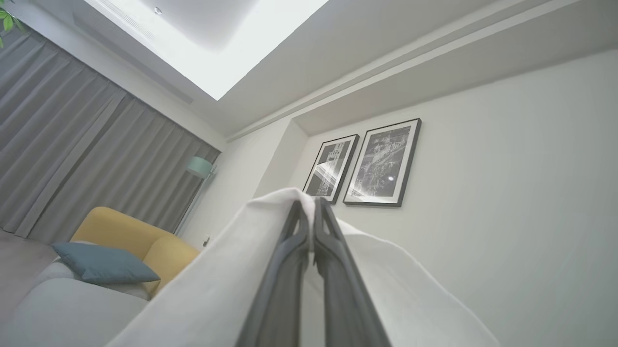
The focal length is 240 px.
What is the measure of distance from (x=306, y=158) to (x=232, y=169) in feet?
3.624

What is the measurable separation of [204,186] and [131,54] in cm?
188.6

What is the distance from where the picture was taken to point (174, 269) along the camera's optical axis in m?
1.553

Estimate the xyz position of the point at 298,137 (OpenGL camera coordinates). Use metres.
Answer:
(-0.105, 0.475, -2.434)

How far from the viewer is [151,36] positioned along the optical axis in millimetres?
2603

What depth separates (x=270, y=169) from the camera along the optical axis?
2196mm

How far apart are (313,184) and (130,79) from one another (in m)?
3.034

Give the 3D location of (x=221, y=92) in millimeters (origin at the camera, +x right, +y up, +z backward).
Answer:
(-1097, 1148, -2938)

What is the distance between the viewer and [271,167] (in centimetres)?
220.5

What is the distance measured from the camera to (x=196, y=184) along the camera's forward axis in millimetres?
3594

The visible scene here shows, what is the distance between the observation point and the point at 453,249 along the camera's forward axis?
102.1cm

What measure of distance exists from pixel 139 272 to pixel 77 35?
323.6 centimetres

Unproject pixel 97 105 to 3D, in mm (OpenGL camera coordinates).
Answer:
(-2667, 991, -2869)

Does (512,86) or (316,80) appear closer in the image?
(512,86)

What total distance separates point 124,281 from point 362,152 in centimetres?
175.1

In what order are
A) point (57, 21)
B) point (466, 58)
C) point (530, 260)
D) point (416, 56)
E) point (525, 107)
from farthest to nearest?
point (57, 21) → point (416, 56) → point (466, 58) → point (525, 107) → point (530, 260)

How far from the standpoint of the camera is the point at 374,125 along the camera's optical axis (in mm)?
1866

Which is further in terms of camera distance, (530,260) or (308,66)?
(308,66)

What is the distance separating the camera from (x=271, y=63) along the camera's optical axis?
215.8 cm

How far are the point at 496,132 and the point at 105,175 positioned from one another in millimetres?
3927

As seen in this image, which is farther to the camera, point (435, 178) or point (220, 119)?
point (220, 119)

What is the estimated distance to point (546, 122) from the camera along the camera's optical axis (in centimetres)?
100.9

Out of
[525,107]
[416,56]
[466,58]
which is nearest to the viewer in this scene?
[525,107]
